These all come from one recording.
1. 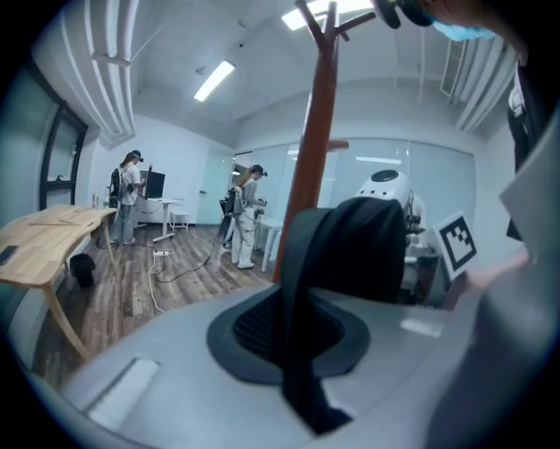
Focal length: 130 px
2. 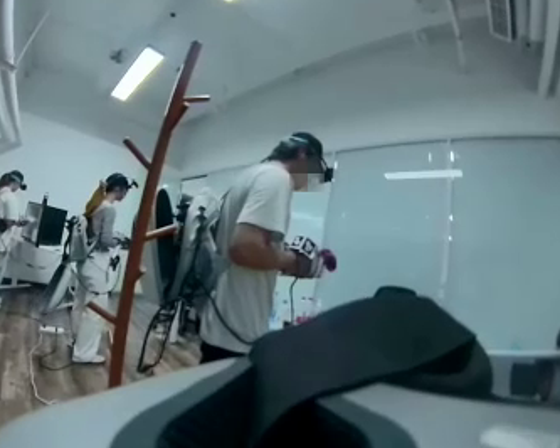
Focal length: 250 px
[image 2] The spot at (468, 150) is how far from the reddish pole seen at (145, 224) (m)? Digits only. 2.51
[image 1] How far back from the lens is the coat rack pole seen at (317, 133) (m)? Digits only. 0.12
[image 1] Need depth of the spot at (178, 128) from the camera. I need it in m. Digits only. 2.47
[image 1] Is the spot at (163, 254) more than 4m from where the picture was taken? no
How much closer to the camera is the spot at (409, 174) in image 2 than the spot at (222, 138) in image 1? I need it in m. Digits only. 1.17
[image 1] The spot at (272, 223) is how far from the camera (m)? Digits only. 2.22
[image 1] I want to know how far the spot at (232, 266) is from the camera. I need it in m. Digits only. 2.00
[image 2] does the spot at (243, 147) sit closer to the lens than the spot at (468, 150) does no
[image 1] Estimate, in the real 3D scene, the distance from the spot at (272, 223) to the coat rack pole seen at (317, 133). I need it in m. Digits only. 2.11
